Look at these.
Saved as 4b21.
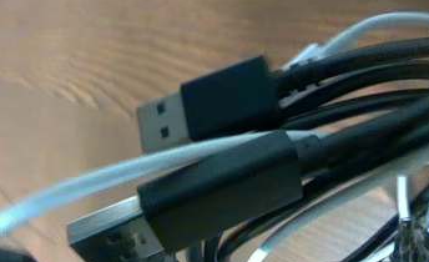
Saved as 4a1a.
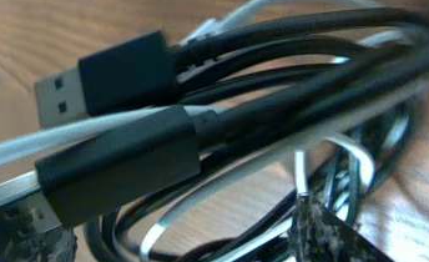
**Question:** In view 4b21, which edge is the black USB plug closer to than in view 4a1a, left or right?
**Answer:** right

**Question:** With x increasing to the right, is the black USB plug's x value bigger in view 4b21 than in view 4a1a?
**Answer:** yes

